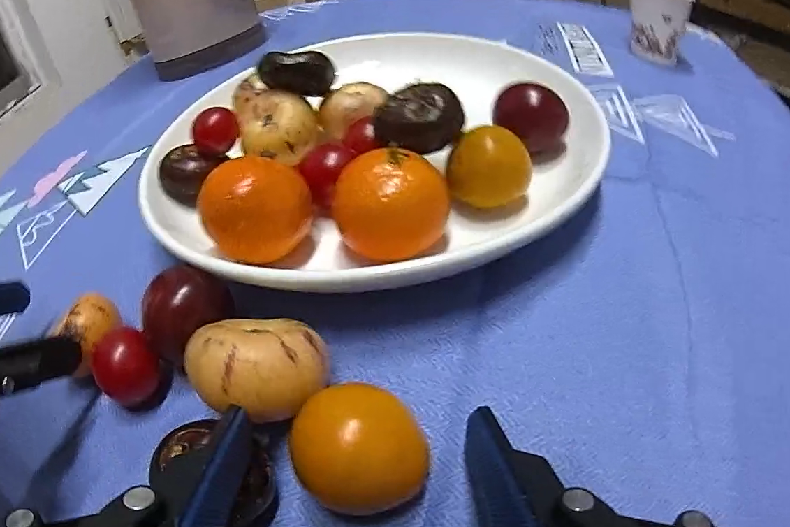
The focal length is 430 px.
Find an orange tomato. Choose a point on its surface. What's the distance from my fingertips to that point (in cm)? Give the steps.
Where the fingertips would meet: at (361, 426), depth ≈ 12.9 cm
Orange tomato: at (357, 447), depth ≈ 10.4 cm
Ahead = object depth − fingertip depth = 10.4 − 12.9 = -2.5 cm
Right of the fingertips ≈ -0.1 cm
Down from the fingertips ≈ -0.1 cm
Straight-line distance = √(ahead² + right² + down²) = √((-2.5)² + (-0.1)² + (-0.1)²) = 2.5 cm
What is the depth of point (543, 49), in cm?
32.6
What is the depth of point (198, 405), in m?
0.157
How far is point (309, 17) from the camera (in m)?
0.498
